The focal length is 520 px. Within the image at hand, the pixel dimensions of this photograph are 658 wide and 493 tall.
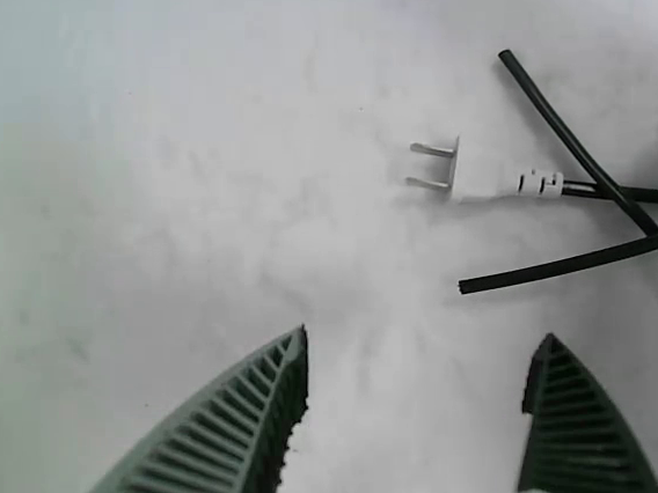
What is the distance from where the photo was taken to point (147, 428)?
195 mm

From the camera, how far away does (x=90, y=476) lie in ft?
0.64

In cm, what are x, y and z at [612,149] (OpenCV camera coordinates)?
(10.0, -3.4, 18.5)

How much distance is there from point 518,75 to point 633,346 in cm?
10.2

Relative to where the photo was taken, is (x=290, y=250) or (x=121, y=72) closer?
(x=290, y=250)

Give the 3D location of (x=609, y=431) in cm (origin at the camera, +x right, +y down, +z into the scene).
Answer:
(4.9, 3.2, 9.0)

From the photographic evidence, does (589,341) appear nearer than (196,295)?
Yes

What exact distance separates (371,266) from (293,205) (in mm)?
38

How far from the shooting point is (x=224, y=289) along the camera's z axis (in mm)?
198

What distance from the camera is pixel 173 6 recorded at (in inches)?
8.62

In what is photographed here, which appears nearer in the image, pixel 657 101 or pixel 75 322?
pixel 657 101

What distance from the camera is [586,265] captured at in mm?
174

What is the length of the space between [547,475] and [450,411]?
9.9cm

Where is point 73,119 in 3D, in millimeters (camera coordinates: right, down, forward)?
(-105, -52, 218)

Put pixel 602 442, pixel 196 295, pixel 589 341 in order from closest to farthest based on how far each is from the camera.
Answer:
pixel 602 442 → pixel 589 341 → pixel 196 295

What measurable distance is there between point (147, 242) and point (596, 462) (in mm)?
170

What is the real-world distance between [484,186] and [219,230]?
0.10 m

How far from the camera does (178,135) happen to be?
8.27 inches

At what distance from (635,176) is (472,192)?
5.9cm

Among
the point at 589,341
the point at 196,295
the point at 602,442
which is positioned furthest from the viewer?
the point at 196,295

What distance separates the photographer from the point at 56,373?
20.4 centimetres

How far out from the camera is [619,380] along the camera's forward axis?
0.17 meters

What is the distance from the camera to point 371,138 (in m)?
0.20
